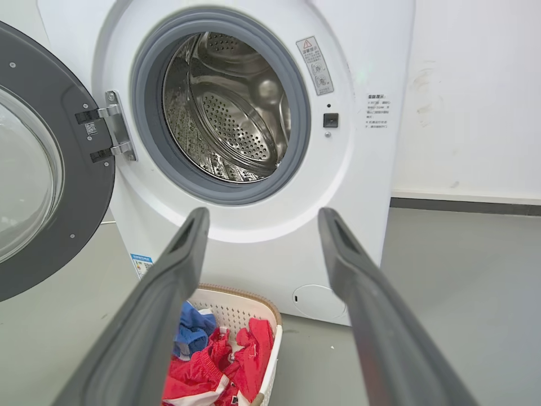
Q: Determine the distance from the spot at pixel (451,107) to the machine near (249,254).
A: ~78.6 centimetres
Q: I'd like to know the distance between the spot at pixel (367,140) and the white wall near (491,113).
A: ~71.4 centimetres
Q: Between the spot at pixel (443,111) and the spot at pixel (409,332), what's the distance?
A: ~102.6 centimetres
